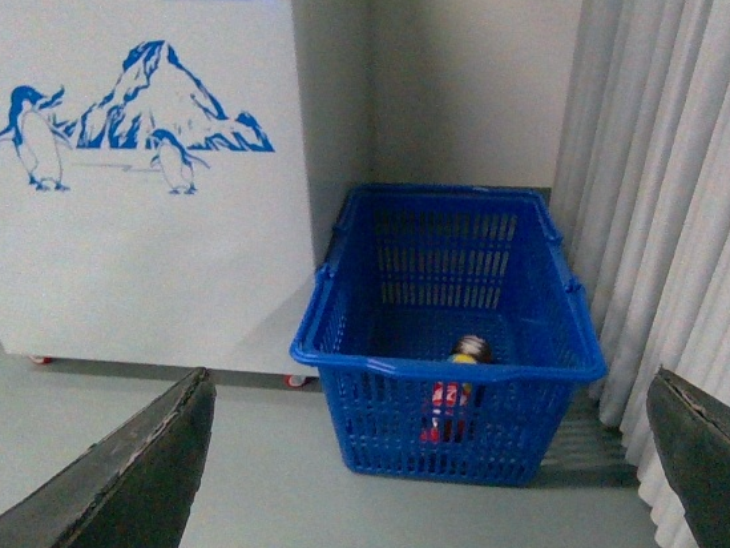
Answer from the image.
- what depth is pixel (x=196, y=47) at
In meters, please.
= 0.568
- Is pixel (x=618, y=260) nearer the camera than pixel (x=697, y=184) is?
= no
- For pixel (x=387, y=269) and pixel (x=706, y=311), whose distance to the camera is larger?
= pixel (x=387, y=269)
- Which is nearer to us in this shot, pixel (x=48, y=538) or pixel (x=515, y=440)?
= pixel (x=48, y=538)
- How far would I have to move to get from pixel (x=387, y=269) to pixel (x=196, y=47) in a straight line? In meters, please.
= 0.526
